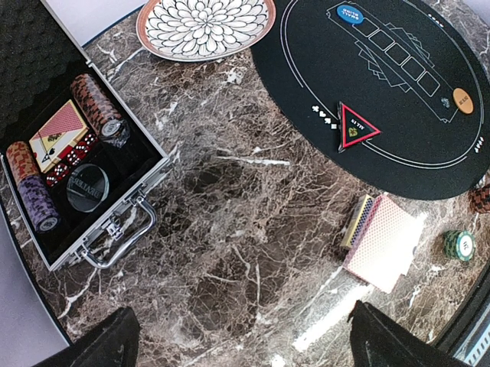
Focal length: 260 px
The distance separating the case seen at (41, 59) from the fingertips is 0.369 metres.
